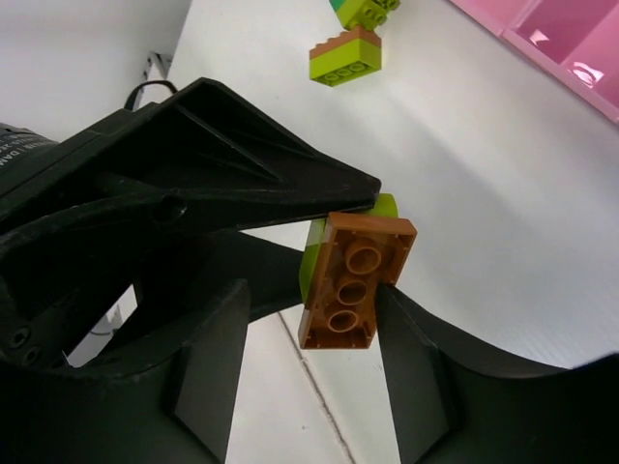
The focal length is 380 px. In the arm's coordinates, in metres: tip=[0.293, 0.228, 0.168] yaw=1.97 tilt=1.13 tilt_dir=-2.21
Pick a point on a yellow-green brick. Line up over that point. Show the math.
Yellow-green brick: at (314, 253)
Where the gripper would land: (309, 291)
Gap right in the image ≈ -0.001 m
Gap up in the image ≈ 0.015 m
Image right, in the arm's axes = (cos(yaw), sin(yaw)) = (cos(1.97), sin(1.97)) = (-0.389, 0.921)
Image up, in the arm's axes = (-sin(yaw), cos(yaw)) = (-0.921, -0.389)
Move = gap right * image right + gap up * image up = -0.001 * (-0.389, 0.921) + 0.015 * (-0.921, -0.389) = (-0.013, -0.007) m
Target = tip + move = (0.293, 0.228) + (-0.013, -0.007) = (0.280, 0.221) m
Distance to move = sqrt((-0.013)^2 + (-0.007)^2) = 0.015 m
Lined up before the move (within 0.02 m)? 0.015 < 0.02, so yes
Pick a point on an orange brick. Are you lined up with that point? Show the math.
Orange brick: at (353, 280)
Where the gripper would land: (309, 291)
Gap right in the image ≈ 0.013 m
Gap up in the image ≈ 0.004 m
Image right, in the arm's axes = (cos(yaw), sin(yaw)) = (cos(1.97), sin(1.97)) = (-0.389, 0.921)
Image up, in the arm's axes = (-sin(yaw), cos(yaw)) = (-0.921, -0.389)
Move = gap right * image right + gap up * image up = 0.013 * (-0.389, 0.921) + 0.004 * (-0.921, -0.389) = (-0.009, 0.010) m
Target = tip + move = (0.293, 0.228) + (-0.009, 0.010) = (0.284, 0.238) m
Distance to move = sqrt((-0.009)^2 + 0.010^2) = 0.013 m
Lined up (within 0.02 m)? 0.013 < 0.02, so yes
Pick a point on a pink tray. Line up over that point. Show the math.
Pink tray: at (571, 39)
Where the gripper would land: (309, 291)
Gap right in the image ≈ 0.057 m
Gap up in the image ≈ 0.140 m
Image right, in the arm's axes = (cos(yaw), sin(yaw)) = (cos(1.97), sin(1.97)) = (-0.389, 0.921)
Image up, in the arm's axes = (-sin(yaw), cos(yaw)) = (-0.921, -0.389)
Move = gap right * image right + gap up * image up = 0.057 * (-0.389, 0.921) + 0.140 * (-0.921, -0.389) = (-0.151, -0.002) m
Target = tip + move = (0.293, 0.228) + (-0.151, -0.002) = (0.142, 0.226) m
Distance to move = sqrt((-0.151)^2 + (-0.002)^2) = 0.151 m
Lined up before the move (within 0.02 m)? 0.151 >= 0.02, so no
